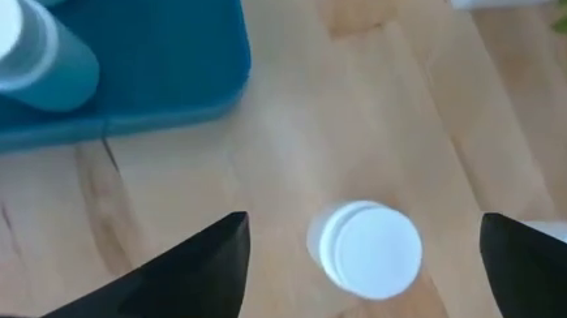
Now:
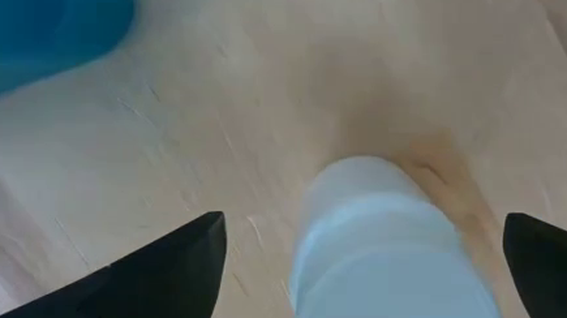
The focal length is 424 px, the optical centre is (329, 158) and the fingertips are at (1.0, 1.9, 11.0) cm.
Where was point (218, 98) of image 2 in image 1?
[275, 157]
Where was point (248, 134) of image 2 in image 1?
[288, 180]
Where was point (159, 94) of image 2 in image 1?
[240, 149]
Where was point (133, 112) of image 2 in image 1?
[222, 157]
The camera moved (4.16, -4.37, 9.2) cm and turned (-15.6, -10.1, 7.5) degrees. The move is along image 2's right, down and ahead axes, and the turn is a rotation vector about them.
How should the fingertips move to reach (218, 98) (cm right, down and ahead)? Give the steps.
Match in image 1: (275, 157)
Lens distortion: small
Without the rotation = (275, 157) rotated by (15.6, 10.1, -7.5) degrees = (342, 41)
Parallax in x = 342 - 218 = 124 px
Pixels from centre = 342 - 329 = 13 px
Depth = (focal length * move right - pixels from centre * move ahead) / parallax = (424 * 4.16 - 13 * 9.2) / 124 = (1763.84 - 119.6) / 124 = 1644.24 / 124 = 13.3 cm
Right of the camera = (x - centre x) * depth / focal length = (218 - 329) * 13.3 / 424 = -3.5 cm
Down from the camera = (y - centre y) * depth / focal length = (98 - 158) * 13.3 / 424 = -1.9 cm
Offset = (right, down, depth) - fingertips = (-3.5, -1.9, 13.3) - (1.0, 1.9, 11.0) = (-4.5, -3.8, 2.3) cm
Between the fingers? no
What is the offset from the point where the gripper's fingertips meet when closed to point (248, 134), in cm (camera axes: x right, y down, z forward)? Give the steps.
Match in image 1: (288, 180)
Lens distortion: small
Without the rotation = (288, 180) rotated by (15.6, 10.1, -7.5) degrees = (359, 63)
Parallax in x = 359 - 248 = 111 px
Pixels from centre = 359 - 329 = 30 px
Depth = (focal length * move right - pixels from centre * move ahead) / parallax = (424 * 4.16 - 30 * 9.2) / 111 = (1763.84 - 276) / 111 = 1487.84 / 111 = 13.4 cm
Right of the camera = (x - centre x) * depth / focal length = (248 - 329) * 13.4 / 424 = -2.6 cm
Down from the camera = (y - centre y) * depth / focal length = (134 - 158) * 13.4 / 424 = -0.8 cm
Offset = (right, down, depth) - fingertips = (-2.6, -0.8, 13.4) - (1.0, 1.9, 11.0) = (-3.6, -2.7, 2.4) cm
Between the fingers? no
